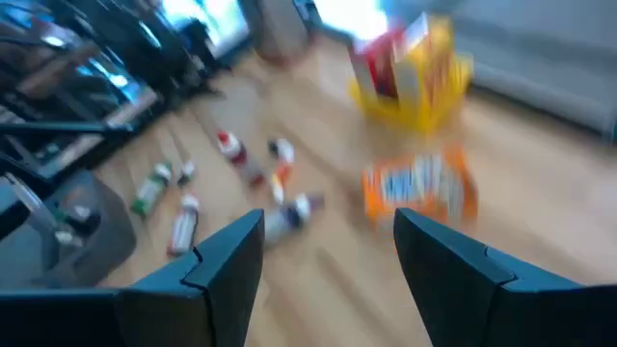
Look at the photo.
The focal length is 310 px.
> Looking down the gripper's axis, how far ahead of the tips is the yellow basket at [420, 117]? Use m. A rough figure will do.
0.32 meters
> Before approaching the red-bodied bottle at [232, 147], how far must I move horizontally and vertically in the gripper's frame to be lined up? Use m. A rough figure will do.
left by 0.12 meters and down by 0.07 meters
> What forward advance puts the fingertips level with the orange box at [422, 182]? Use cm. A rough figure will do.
24 centimeters
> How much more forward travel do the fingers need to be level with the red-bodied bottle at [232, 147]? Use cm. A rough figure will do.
34 centimeters
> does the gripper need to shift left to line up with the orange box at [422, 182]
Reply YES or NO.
NO
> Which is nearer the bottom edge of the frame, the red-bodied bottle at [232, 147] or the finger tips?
the finger tips
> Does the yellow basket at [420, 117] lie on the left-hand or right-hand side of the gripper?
right
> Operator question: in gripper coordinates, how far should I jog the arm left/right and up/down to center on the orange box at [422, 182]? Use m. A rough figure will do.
right by 0.12 meters and down by 0.09 meters
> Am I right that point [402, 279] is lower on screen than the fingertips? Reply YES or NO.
YES
